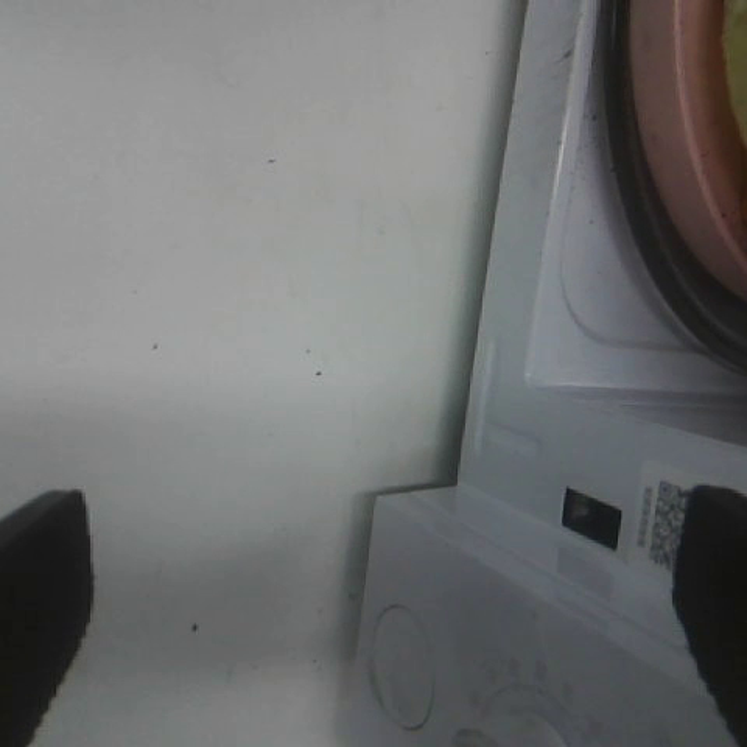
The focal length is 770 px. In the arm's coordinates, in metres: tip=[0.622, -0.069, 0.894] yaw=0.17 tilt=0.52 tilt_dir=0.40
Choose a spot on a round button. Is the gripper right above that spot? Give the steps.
Round button: pixel (402, 668)
Going straight down, the gripper lands at: (149, 342)
Offset right in the picture ≈ 0.061 m
Offset up in the picture ≈ -0.105 m
Picture right, in the arm's axes = (cos(yaw), sin(yaw)) = (cos(0.17), sin(0.17)) = (0.986, 0.169)
Picture up, in the arm's axes = (-sin(yaw), cos(yaw)) = (-0.169, 0.986)
Move = offset right · picture right + offset up · picture up = 0.061 · (0.986, 0.169) + (-0.105) · (-0.169, 0.986) = (0.078, -0.093) m
New position = tip + move = (0.622, -0.069) + (0.078, -0.093) = (0.700, -0.162) m
Distance to move = √(0.078² + (-0.093)²) = 0.121 m
Lined up (within 0.02 m)? 0.121 ≥ 0.02, so no
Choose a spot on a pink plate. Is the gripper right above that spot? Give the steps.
Pink plate: pixel (688, 131)
Going straight down, the gripper lands at: (149, 342)
Offset right in the picture ≈ 0.154 m
Offset up in the picture ≈ 0.065 m
Picture right, in the arm's axes = (cos(yaw), sin(yaw)) = (cos(0.17), sin(0.17)) = (0.986, 0.169)
Picture up, in the arm's axes = (-sin(yaw), cos(yaw)) = (-0.169, 0.986)
Move = offset right · picture right + offset up · picture up = 0.154 · (0.986, 0.169) + 0.065 · (-0.169, 0.986) = (0.141, 0.090) m
New position = tip + move = (0.622, -0.069) + (0.141, 0.090) = (0.763, 0.021) m
Distance to move = √(0.141² + 0.090²) = 0.167 m
Lined up (within 0.02 m)? 0.167 ≥ 0.02, so no
